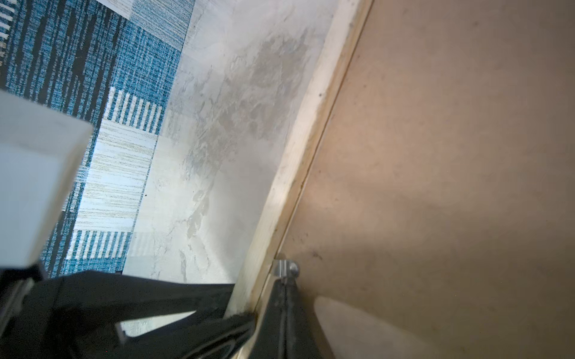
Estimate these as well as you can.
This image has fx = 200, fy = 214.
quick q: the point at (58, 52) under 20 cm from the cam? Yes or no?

No.

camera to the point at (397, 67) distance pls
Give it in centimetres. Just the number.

8.2

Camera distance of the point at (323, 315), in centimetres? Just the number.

9.2

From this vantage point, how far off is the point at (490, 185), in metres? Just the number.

0.058

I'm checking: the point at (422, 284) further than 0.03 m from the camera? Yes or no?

Yes.

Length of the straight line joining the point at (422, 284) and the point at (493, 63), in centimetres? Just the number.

6.8

